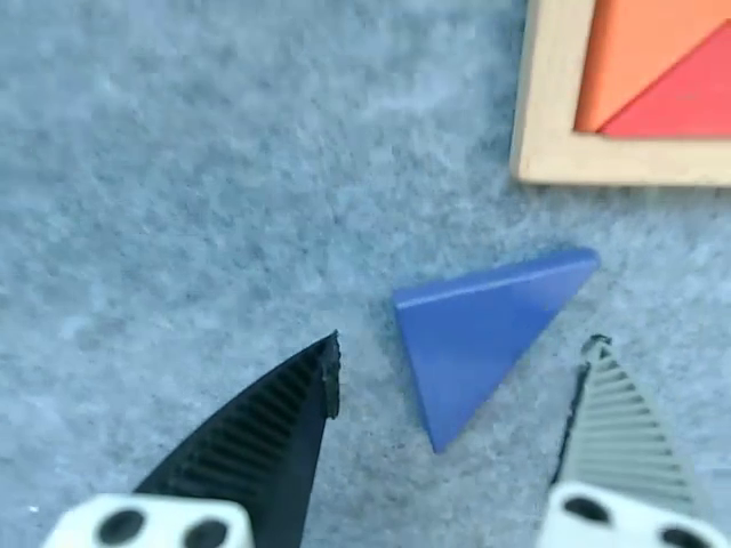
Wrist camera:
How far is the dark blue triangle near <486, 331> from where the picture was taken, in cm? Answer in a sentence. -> From where the picture was taken, the dark blue triangle near <486, 331> is about 13.1 cm away.
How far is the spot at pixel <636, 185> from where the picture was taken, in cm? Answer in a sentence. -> From where the picture was taken, the spot at pixel <636, 185> is about 11.2 cm away.
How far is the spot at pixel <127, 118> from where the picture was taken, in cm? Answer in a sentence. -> From where the picture was taken, the spot at pixel <127, 118> is about 11.6 cm away.
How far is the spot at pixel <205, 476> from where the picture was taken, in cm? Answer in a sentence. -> From where the picture was taken, the spot at pixel <205, 476> is about 8.5 cm away.
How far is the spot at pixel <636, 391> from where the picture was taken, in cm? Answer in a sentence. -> From where the picture was taken, the spot at pixel <636, 391> is about 10.2 cm away.
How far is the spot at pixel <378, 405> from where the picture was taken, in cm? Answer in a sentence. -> From where the picture was taken, the spot at pixel <378, 405> is about 14.4 cm away.
